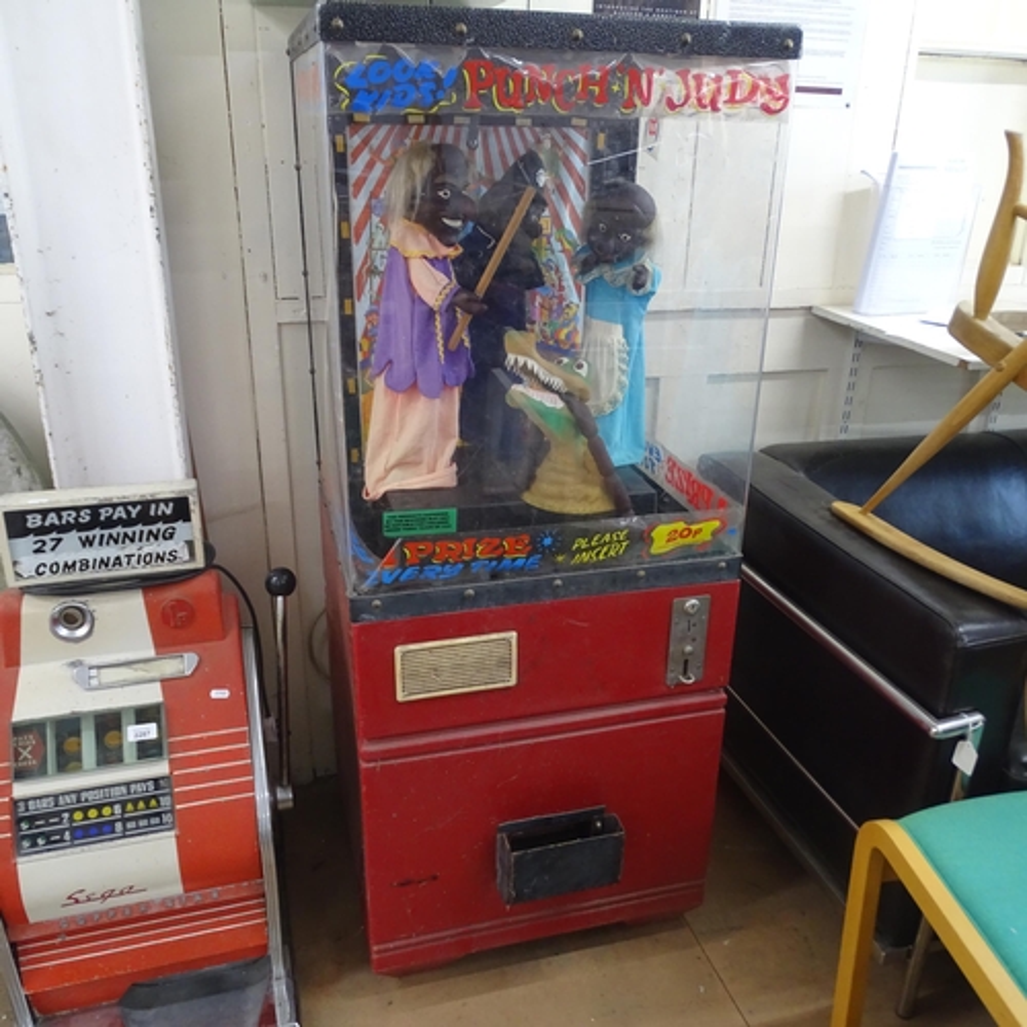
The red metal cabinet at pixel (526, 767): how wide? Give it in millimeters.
554 mm wide.
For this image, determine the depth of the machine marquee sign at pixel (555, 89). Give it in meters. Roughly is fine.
Roughly 1.73 m.
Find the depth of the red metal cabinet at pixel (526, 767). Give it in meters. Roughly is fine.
About 1.97 m from the camera.
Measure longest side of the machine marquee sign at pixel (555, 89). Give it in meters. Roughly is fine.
around 0.55 m
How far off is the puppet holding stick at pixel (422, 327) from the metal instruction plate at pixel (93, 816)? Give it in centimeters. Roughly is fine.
About 75 cm, straight-line.
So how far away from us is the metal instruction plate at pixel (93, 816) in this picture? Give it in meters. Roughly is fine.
About 1.82 m from the camera.
